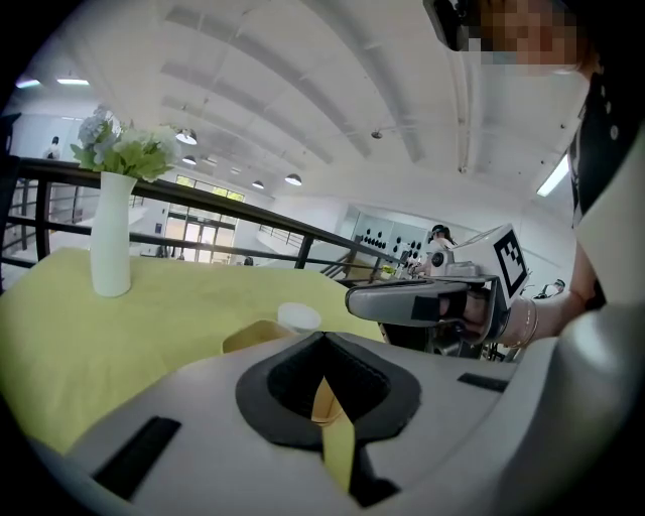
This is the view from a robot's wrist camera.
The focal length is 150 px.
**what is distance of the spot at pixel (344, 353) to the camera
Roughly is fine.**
I'd estimate 8 centimetres.

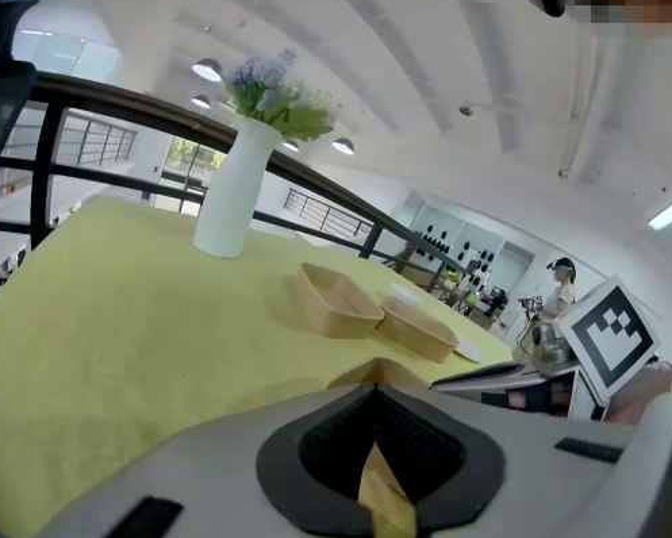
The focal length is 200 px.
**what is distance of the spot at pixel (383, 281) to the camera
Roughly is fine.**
I'd estimate 72 centimetres.

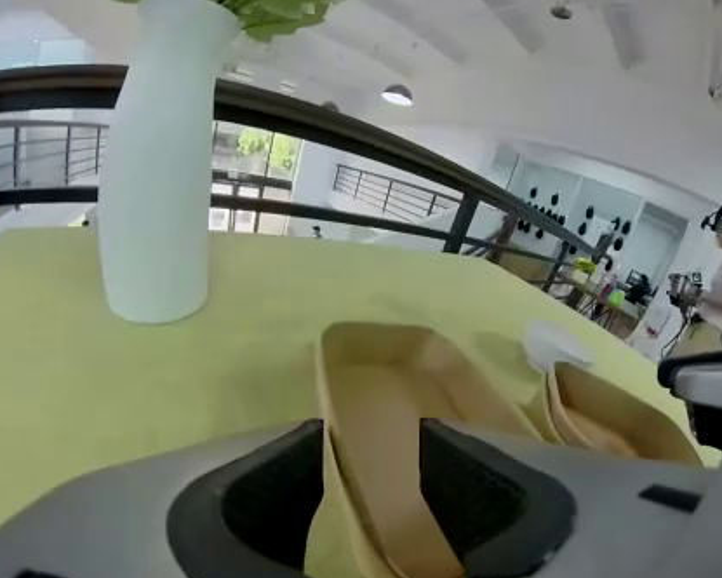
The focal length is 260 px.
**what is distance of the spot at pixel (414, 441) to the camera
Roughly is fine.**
I'd estimate 15 centimetres.

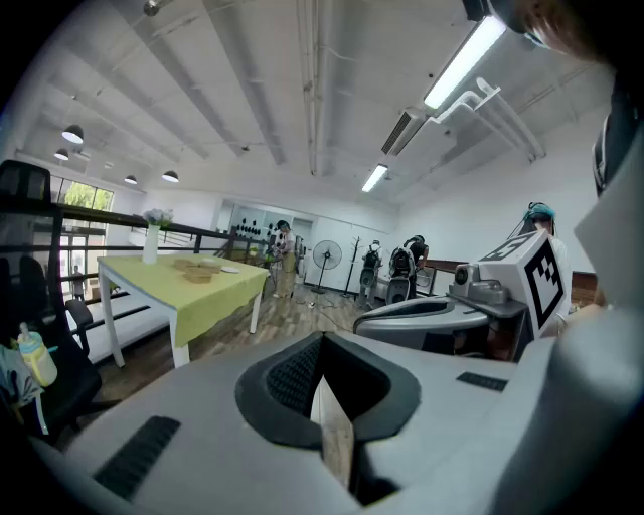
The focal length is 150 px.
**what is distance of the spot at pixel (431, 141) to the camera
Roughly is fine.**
I'd estimate 187 centimetres.

